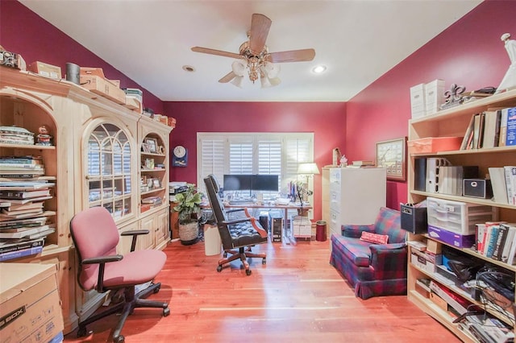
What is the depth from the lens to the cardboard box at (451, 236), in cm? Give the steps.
Edges: (427, 233), (475, 242)
Physical size parallel to the image plane ≈ 37.6 cm
Apparent size = √((475 - 427)² + (242 - 233)²) = 49 px
Focal length ≈ 190 px
Depth = focal length · physical size / apparent size = 190 · 37.6 / 49 = 145.8 cm
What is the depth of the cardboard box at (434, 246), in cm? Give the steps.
Edges: (433, 240), (433, 254)
Physical size parallel to the image plane ≈ 12.4 cm
Apparent size = 254 - 240 = 14 px
Depth = focal length · physical size / apparent size = 190 · 12.4 / 14 = 168.3 cm
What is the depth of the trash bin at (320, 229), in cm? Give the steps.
Edges: (321, 220), (321, 241)
Physical size parallel to the image plane ≈ 38.5 cm
Apparent size = 241 - 220 = 21 px
Depth = focal length · physical size / apparent size = 190 · 38.5 / 21 = 348.3 cm
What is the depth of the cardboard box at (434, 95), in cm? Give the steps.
Edges: (434, 80), (435, 112)
Physical size parallel to the image plane ≈ 29.2 cm
Apparent size = √((435 - 434)² + (112 - 80)²) = 32 px
Depth = focal length · physical size / apparent size = 190 · 29.2 / 32 = 173.4 cm
